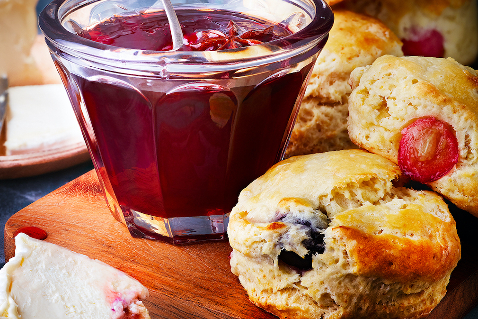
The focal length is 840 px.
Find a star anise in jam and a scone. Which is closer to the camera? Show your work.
Star anise in jam: pixel (228, 38), depth ≈ 25.8 cm
Scone: pixel (342, 240), depth ≈ 22.7 cm
Comparison: 22.7 < 25.8
Closer to the camera: scone
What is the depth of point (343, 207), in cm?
24.1
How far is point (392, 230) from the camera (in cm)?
23.2
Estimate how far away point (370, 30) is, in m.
0.31
